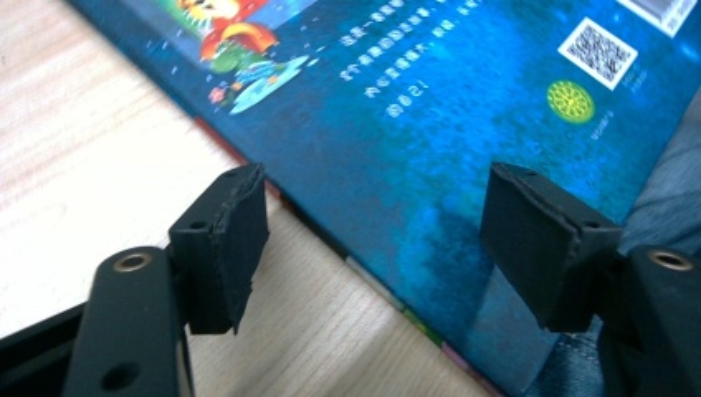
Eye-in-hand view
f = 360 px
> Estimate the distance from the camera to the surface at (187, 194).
Roughly 4.2 inches from the viewpoint.
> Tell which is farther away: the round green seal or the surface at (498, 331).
The round green seal is farther.
